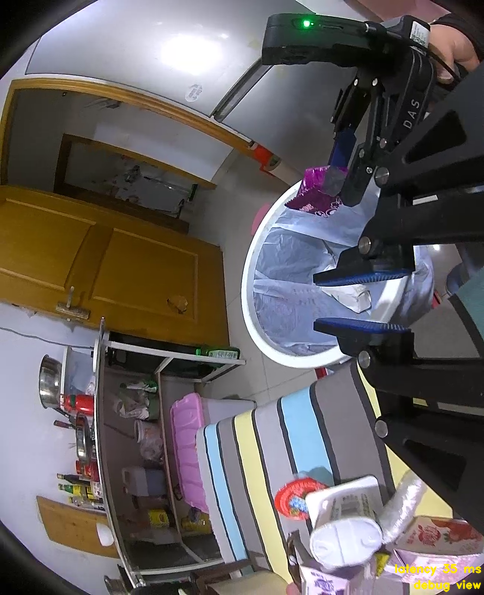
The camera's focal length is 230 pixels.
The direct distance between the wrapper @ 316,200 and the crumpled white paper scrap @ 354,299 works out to 218 mm.
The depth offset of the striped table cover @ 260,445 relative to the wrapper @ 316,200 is 70 mm.
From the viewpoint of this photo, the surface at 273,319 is 325 mm away.
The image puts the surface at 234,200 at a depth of 1815 mm.
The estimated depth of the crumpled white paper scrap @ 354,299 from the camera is 347 mm.
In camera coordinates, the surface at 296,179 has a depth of 958 mm.
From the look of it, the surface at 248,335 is 1197 mm from the camera.
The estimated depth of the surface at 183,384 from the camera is 1327 mm.
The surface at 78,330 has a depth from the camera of 1033 mm.
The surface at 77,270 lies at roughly 892 mm from the camera.
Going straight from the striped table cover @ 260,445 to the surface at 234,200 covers 1893 mm.
